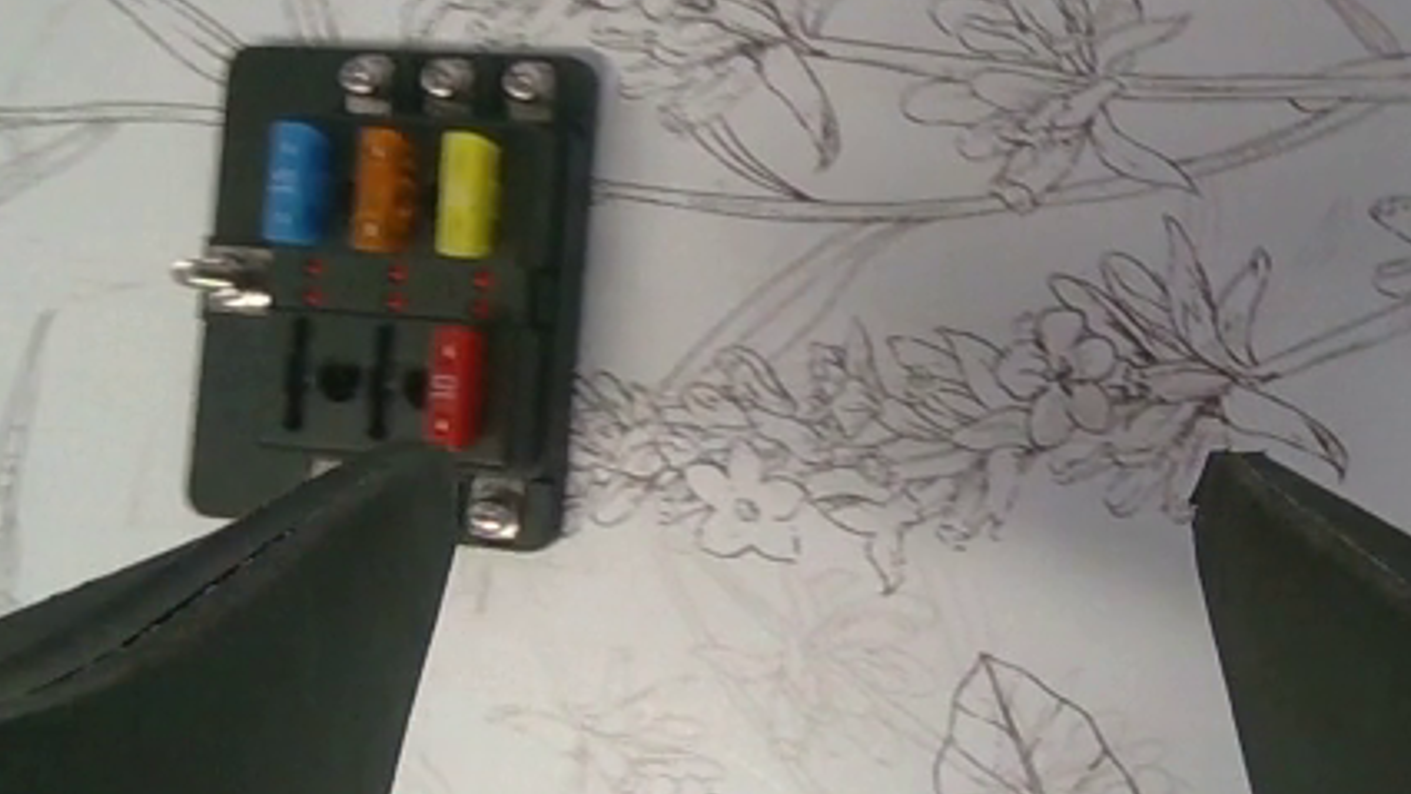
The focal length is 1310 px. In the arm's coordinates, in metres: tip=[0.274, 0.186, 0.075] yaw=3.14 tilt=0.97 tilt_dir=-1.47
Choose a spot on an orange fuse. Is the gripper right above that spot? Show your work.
Orange fuse: at (386, 187)
Going straight down, the gripper lands at: (877, 462)
Gap right in the picture: about -0.074 m
Gap up in the picture: about 0.044 m
Picture right, in the arm's axes = (cos(yaw), sin(yaw)) = (cos(3.14), sin(3.14)) = (-1.000, 0.002)
Picture up, in the arm's axes = (-sin(yaw), cos(yaw)) = (-0.002, -1.000)
Move = gap right * picture right + gap up * picture up = -0.074 * (-1.000, 0.002) + 0.044 * (-0.002, -1.000) = (0.074, -0.044) m
New position = tip + move = (0.274, 0.186) + (0.074, -0.044) = (0.348, 0.142) m
Length of the move = sqrt(0.074^2 + (-0.044)^2) = 0.086 m
Lined up (within 0.02 m)? 0.086 >= 0.02, so no
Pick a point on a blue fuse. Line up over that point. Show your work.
Blue fuse: at (297, 154)
Going straight down, the gripper lands at: (877, 462)
Gap right in the picture: about -0.089 m
Gap up in the picture: about 0.050 m
Picture right, in the arm's axes = (cos(yaw), sin(yaw)) = (cos(3.14), sin(3.14)) = (-1.000, 0.002)
Picture up, in the arm's axes = (-sin(yaw), cos(yaw)) = (-0.002, -1.000)
Move = gap right * picture right + gap up * picture up = -0.089 * (-1.000, 0.002) + 0.050 * (-0.002, -1.000) = (0.089, -0.050) m
New position = tip + move = (0.274, 0.186) + (0.089, -0.050) = (0.363, 0.136) m
Length of the move = sqrt(0.089^2 + (-0.050)^2) = 0.102 m
Already lined up (within 0.02 m)? 0.102 >= 0.02, so no
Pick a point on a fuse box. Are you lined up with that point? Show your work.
Fuse box: at (386, 277)
Going straight down, the gripper lands at: (877, 462)
Gap right in the picture: about -0.078 m
Gap up in the picture: about 0.031 m
Picture right, in the arm's axes = (cos(yaw), sin(yaw)) = (cos(3.14), sin(3.14)) = (-1.000, 0.002)
Picture up, in the arm's axes = (-sin(yaw), cos(yaw)) = (-0.002, -1.000)
Move = gap right * picture right + gap up * picture up = -0.078 * (-1.000, 0.002) + 0.031 * (-0.002, -1.000) = (0.078, -0.031) m
New position = tip + move = (0.274, 0.186) + (0.078, -0.031) = (0.352, 0.155) m
Length of the move = sqrt(0.078^2 + (-0.031)^2) = 0.084 m
Lined up (within 0.02 m)? 0.084 >= 0.02, so no
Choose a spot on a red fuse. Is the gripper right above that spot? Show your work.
Red fuse: at (453, 353)
Going straight down, the gripper lands at: (877, 462)
Gap right in the picture: about -0.062 m
Gap up in the picture: about 0.017 m
Picture right, in the arm's axes = (cos(yaw), sin(yaw)) = (cos(3.14), sin(3.14)) = (-1.000, 0.002)
Picture up, in the arm's axes = (-sin(yaw), cos(yaw)) = (-0.002, -1.000)
Move = gap right * picture right + gap up * picture up = -0.062 * (-1.000, 0.002) + 0.017 * (-0.002, -1.000) = (0.062, -0.017) m
New position = tip + move = (0.274, 0.186) + (0.062, -0.017) = (0.336, 0.169) m
Length of the move = sqrt(0.062^2 + (-0.017)^2) = 0.064 m
Lined up (within 0.02 m)? 0.064 >= 0.02, so no
